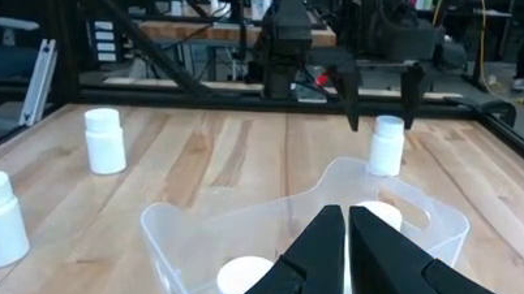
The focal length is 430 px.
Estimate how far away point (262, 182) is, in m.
0.509
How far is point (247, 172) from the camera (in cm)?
53.3
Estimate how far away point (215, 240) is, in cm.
39.7
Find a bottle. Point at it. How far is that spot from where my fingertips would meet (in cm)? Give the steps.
Where the fingertips would meet: at (356, 230), depth ≈ 10.9 cm
Bottle: at (103, 132), depth ≈ 48.4 cm
Forward = object depth - fingertip depth = 48.4 - 10.9 = 37.5 cm
Right of the fingertips ≈ -25.1 cm
Down from the fingertips ≈ -4.8 cm
Straight-line distance = √(forward² + right² + down²) = √(37.5² + (-25.1)² + (-4.8)²) = 45.4 cm
